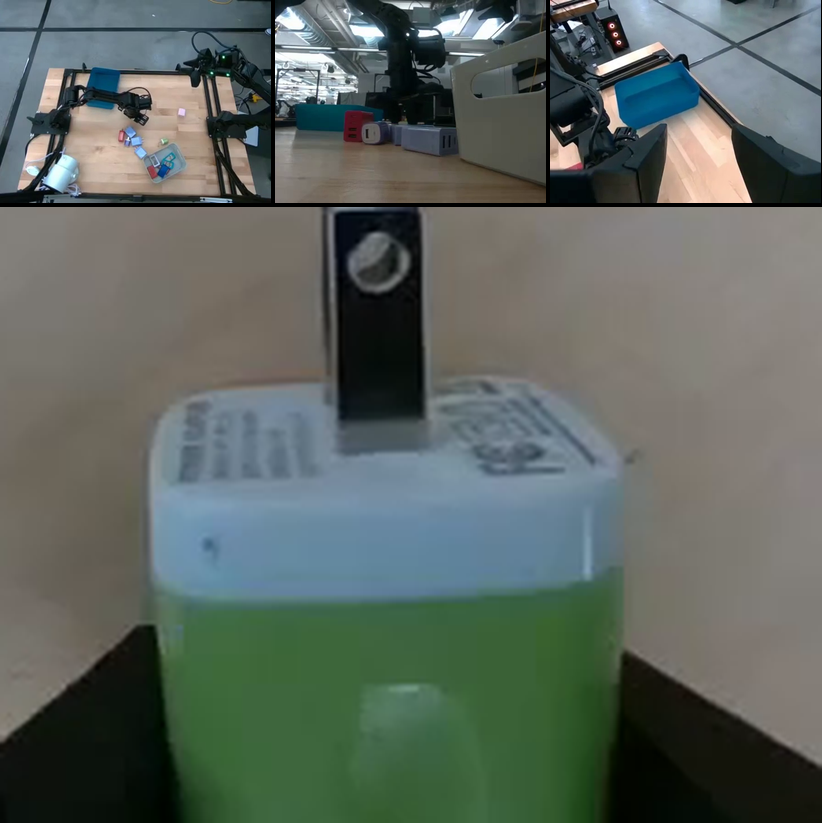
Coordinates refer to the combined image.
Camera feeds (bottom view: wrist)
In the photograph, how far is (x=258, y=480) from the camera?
0.255 ft

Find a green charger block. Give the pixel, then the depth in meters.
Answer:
(382, 722), 0.080 meters

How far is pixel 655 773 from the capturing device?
0.272ft

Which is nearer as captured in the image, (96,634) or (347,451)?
(347,451)

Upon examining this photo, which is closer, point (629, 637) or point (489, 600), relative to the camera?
point (489, 600)

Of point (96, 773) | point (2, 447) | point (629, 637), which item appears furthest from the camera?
point (629, 637)

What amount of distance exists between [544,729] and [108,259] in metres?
0.05

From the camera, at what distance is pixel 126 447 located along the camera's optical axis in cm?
10.0

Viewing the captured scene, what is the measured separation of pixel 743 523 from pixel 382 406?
0.04 metres

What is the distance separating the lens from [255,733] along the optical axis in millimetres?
79

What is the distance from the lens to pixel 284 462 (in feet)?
0.26

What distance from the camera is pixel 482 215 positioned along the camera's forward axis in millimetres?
101

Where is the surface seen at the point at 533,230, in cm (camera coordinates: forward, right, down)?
(10.3, 1.0, -2.4)

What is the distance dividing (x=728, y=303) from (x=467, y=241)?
0.03 m

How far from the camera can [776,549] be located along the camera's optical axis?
0.12m

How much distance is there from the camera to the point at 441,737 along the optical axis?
8.1cm

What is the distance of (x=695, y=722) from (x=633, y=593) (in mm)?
28

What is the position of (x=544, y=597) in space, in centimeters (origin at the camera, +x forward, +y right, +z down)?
(8.0, 0.8, 0.5)
